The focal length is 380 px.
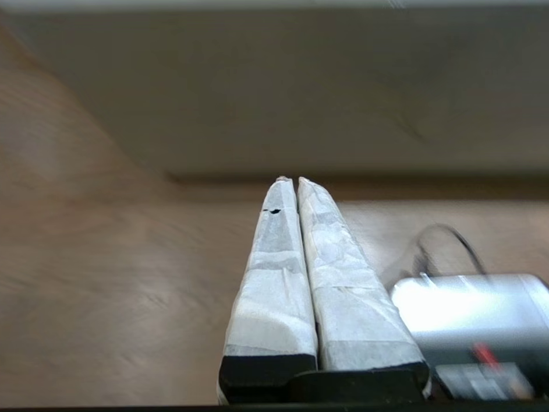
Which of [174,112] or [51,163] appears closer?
[174,112]

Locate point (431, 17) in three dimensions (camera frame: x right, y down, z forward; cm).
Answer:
(18.7, -22.4, 45.7)

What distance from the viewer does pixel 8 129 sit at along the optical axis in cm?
102.3

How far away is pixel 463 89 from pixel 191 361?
2.510 ft

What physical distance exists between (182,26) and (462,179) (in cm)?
81.4

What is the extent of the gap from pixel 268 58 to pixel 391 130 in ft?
1.005

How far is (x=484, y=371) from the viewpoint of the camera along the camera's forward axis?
0.629 metres

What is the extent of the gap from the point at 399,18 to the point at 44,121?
3.217ft

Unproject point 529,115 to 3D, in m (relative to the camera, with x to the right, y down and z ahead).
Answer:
(0.434, -0.155, 0.658)

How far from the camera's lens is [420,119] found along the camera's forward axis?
662 mm

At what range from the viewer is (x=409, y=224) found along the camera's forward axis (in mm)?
952

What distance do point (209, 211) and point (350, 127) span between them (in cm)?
43.1

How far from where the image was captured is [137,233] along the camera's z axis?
0.941m

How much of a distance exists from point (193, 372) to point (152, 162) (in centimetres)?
48.3

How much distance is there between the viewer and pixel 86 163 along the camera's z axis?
99.5cm

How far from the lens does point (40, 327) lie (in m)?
0.875

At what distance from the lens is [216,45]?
480mm

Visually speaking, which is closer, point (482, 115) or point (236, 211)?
point (482, 115)

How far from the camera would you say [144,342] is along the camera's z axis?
0.865m

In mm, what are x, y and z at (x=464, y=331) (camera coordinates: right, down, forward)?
(319, 211, 641)

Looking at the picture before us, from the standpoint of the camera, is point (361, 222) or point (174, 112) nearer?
point (174, 112)
